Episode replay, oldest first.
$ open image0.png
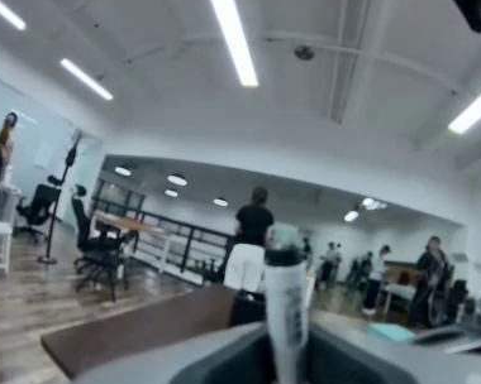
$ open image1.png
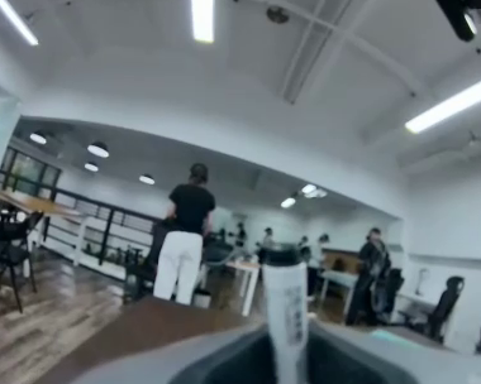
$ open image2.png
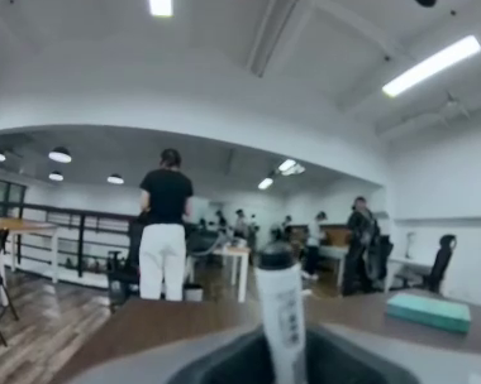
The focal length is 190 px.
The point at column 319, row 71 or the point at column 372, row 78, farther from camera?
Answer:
the point at column 319, row 71
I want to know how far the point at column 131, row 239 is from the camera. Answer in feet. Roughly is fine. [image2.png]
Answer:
7 feet
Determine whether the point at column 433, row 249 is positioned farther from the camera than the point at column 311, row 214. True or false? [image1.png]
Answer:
false
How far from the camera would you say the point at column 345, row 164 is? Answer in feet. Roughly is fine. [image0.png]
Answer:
9 feet
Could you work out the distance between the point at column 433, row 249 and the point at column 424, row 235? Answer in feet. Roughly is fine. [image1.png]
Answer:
1 foot
